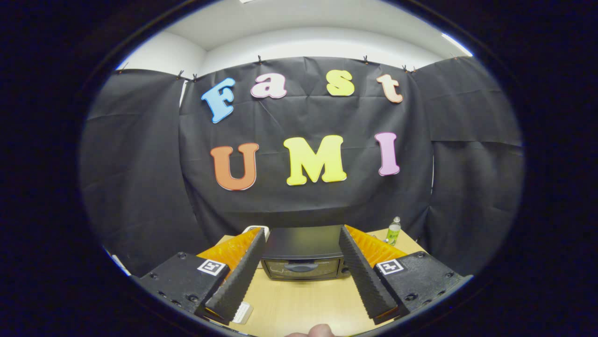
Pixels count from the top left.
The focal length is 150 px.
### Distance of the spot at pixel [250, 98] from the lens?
approx. 32 in

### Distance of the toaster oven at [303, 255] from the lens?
approx. 16 in

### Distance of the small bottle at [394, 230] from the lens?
approx. 22 in

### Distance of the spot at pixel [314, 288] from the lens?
approx. 16 in

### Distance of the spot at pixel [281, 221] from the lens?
approx. 33 in

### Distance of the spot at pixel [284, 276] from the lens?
approx. 17 in

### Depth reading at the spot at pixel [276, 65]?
approx. 31 in

